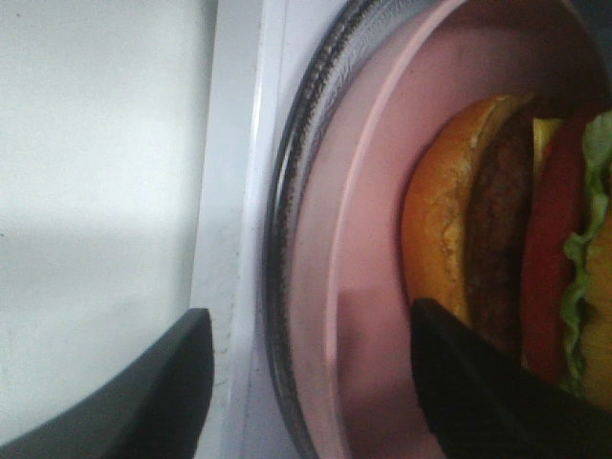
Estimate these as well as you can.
1. Tell me if pixel (491, 250) is nearer to the camera than 30 centimeters. Yes or no?
yes
2. For pixel (122, 439) and pixel (506, 323), whose distance to the camera is larger?
pixel (506, 323)
3. Estimate how far from the lens the pink plate at (373, 288) is.
16.7 centimeters
4. Not the pixel distance, the real one: how far is the pink plate at (373, 288) from the burger at (497, 240)?
4.6 centimeters
5. In terms of depth, which comes first from the camera: pixel (94, 318) or pixel (311, 325)?
pixel (311, 325)
